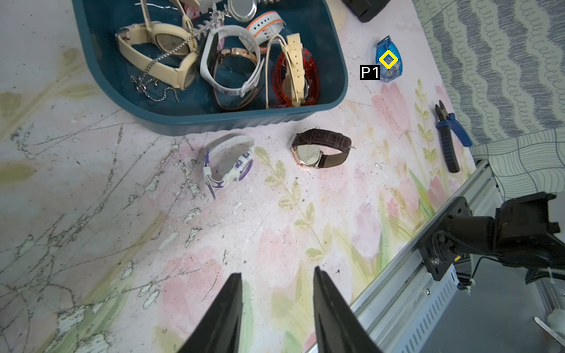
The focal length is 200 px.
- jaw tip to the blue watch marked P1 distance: 40.0 cm
